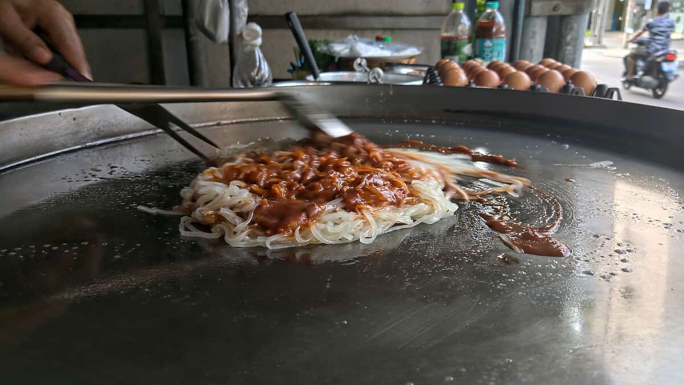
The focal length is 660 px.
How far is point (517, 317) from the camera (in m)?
0.561
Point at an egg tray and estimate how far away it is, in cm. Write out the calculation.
Location: (534, 88)
Edges: (423, 78), (621, 94)
Apparent span = sqrt((621 - 423)**2 + (94 - 78)**2) = 199 px
Actual span ~ 30.4 cm
Distance = focal length * actual span / apparent span = 660 * 30.4 / 199 = 100.8 cm
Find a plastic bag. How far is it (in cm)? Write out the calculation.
Location: (369, 48)
Edges: (322, 47), (422, 50)
Apparent span = sqrt((422 - 322)**2 + (50 - 47)**2) = 100 px
Actual span ~ 23.9 cm
Distance = focal length * actual span / apparent span = 660 * 23.9 / 100 = 157.7 cm
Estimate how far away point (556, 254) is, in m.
0.630
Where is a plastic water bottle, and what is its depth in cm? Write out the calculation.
Location: (252, 61)
Edges: (252, 23), (252, 86)
Apparent span = 86 - 23 = 63 px
Actual span ~ 11.9 cm
Distance = focal length * actual span / apparent span = 660 * 11.9 / 63 = 124.7 cm
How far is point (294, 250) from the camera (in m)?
0.649
